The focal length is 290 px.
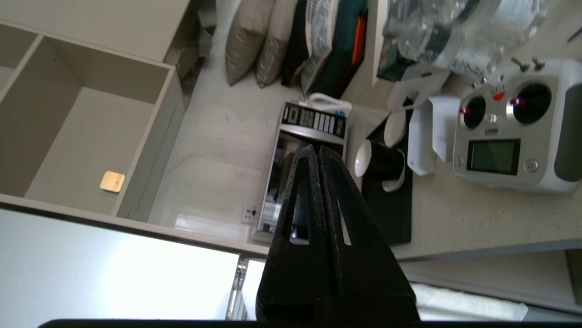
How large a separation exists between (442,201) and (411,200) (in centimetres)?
10.5

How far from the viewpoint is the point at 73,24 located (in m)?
1.190

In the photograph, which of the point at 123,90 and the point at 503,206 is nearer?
the point at 503,206

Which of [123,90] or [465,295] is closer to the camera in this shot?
[465,295]

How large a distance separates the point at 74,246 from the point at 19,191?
852 mm

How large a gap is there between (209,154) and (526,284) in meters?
1.402

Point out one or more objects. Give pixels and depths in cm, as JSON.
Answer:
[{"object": "microwave", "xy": [281, 167], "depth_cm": 104.0}, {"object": "counter", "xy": [477, 214], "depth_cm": 45.4}, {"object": "remote controller", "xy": [513, 132], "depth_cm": 35.7}]

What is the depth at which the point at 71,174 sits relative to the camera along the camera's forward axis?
4.287 feet

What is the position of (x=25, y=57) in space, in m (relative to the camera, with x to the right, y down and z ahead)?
(-1.005, -0.404, 1.094)

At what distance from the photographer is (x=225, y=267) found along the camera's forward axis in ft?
2.292

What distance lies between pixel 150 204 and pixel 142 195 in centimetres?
14.7

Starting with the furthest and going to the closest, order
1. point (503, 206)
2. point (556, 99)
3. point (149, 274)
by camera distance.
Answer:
point (149, 274)
point (503, 206)
point (556, 99)

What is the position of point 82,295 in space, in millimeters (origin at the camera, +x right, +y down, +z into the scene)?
(-447, 277, 618)

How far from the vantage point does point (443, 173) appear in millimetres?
556

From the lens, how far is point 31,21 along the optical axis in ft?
3.803

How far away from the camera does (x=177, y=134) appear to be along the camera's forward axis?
1503 mm

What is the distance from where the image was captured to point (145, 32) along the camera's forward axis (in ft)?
4.098

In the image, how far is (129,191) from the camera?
3.439 feet
